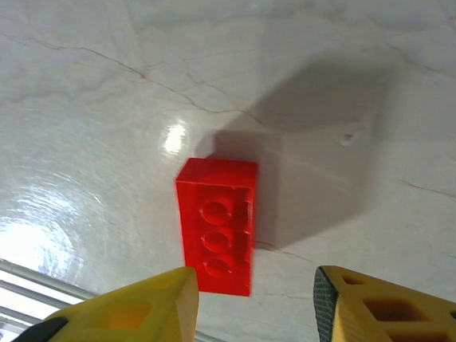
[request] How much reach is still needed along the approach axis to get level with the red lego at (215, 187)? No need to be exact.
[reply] 4 centimetres.
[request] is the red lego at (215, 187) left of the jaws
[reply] Yes.
